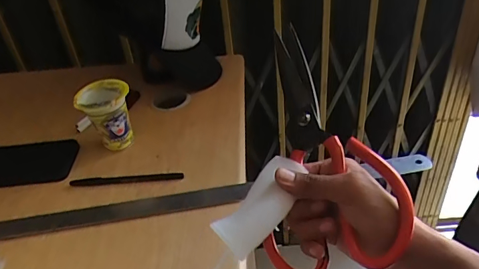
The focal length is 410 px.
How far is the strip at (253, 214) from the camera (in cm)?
32.1
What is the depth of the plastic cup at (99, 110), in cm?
56.5
